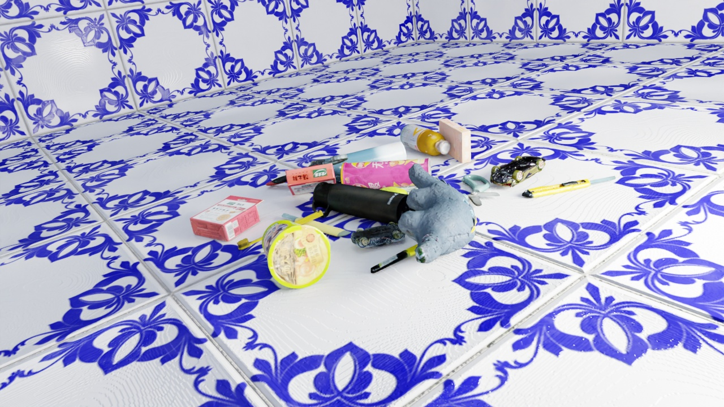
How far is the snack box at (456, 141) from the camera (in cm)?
139.2
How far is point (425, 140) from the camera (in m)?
1.412
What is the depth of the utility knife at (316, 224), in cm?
110.6
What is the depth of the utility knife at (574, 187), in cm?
110.9
